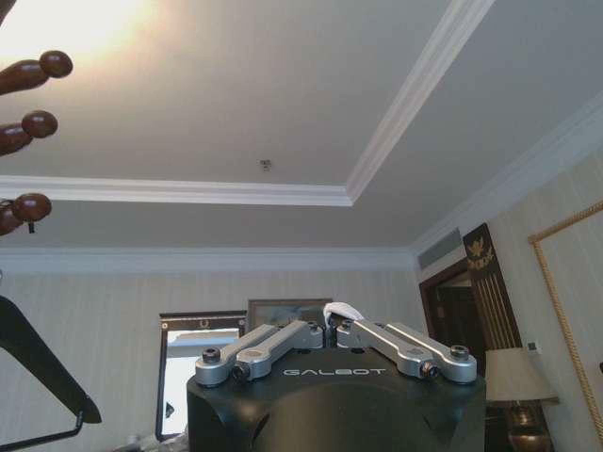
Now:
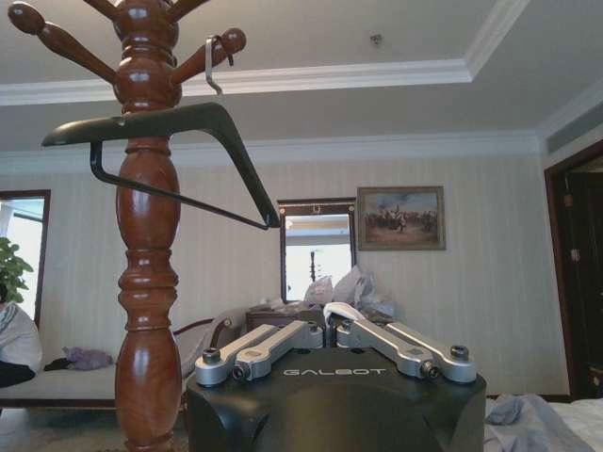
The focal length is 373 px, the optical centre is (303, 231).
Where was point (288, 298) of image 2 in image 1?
[165, 430]
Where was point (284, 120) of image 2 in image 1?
[172, 229]
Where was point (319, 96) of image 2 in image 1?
[210, 210]
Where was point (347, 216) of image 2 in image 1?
[236, 330]
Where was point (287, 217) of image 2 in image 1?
[171, 332]
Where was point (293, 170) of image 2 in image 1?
[180, 281]
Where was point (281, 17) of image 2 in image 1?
[171, 136]
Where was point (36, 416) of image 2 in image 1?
out of view
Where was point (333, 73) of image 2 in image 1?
[223, 190]
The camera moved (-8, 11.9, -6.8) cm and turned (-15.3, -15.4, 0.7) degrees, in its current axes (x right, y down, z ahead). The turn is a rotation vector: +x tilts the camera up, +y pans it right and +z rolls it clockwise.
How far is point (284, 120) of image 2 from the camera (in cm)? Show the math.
Match in image 1: (172, 229)
Lens distortion: small
With the camera's turn undone = (172, 229) rotated by (15.3, 15.4, -0.7) degrees = (274, 130)
Parallax in x = 274 - 284 = -10 px
Pixels from centre = 274 - 303 = -29 px
Depth = (focal length * move right - pixels from centre * move ahead) / parallax = (373 * (-8) - (-29) * (-6.8)) / (-10) = (-2984 - 197.2) / (-10) = -3181.2 / (-10) = 318.1 cm
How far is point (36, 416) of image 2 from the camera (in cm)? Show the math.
Match in image 1: out of view, so can't triangulate
Estimated depth ~ 310.9 cm
